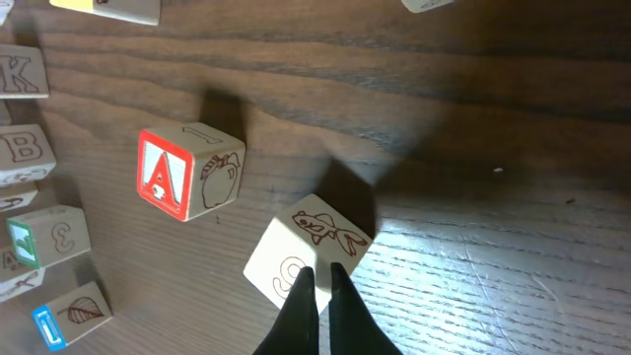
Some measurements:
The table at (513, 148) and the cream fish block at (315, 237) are 7 cm apart.
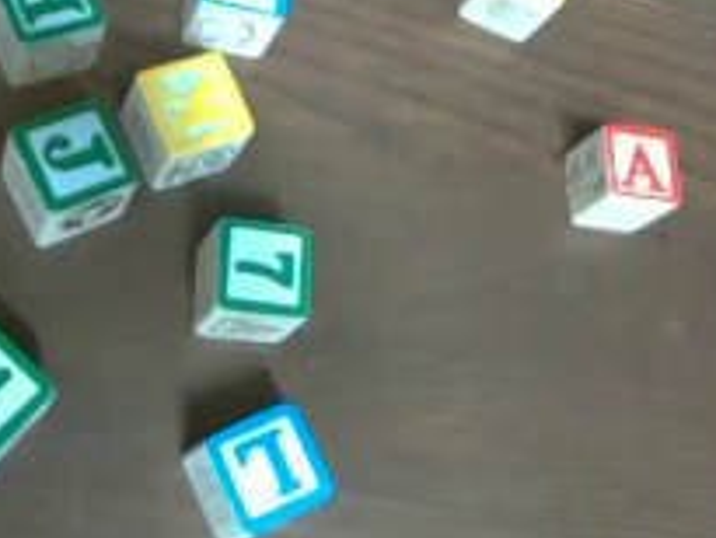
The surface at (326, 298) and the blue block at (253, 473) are 8 cm apart.
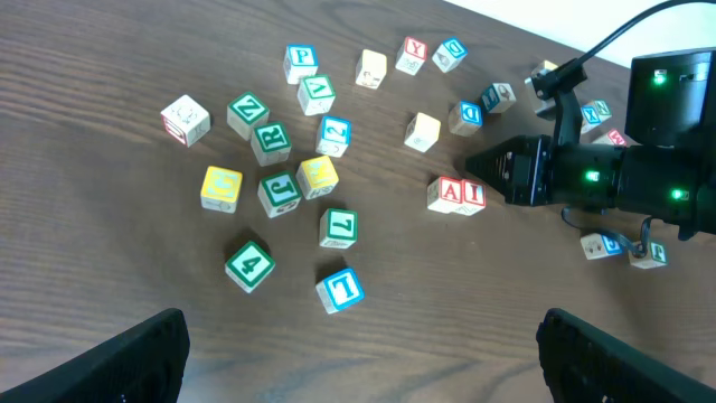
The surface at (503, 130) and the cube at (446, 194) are 18 cm apart.
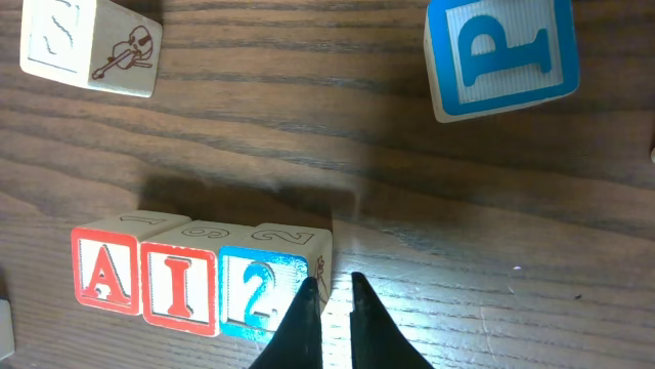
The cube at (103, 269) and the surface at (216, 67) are 8 cm apart.
